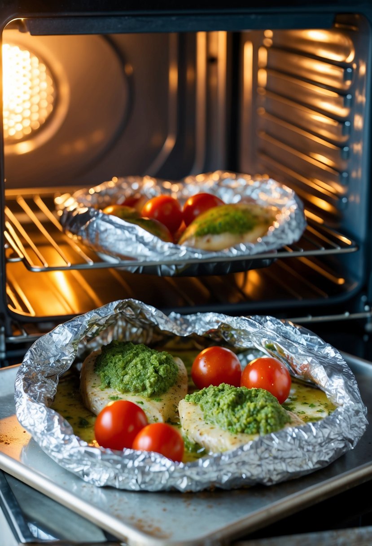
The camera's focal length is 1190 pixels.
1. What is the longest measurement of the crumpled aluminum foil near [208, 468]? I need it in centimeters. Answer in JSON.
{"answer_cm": 27.3}
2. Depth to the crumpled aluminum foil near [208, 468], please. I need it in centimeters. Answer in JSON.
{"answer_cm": 85.7}
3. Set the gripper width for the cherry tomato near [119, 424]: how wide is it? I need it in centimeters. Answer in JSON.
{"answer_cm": 4.2}
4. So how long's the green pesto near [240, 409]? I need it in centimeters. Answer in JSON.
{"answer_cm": 8.2}
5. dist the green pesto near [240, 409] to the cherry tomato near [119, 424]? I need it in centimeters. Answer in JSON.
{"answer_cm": 9.5}
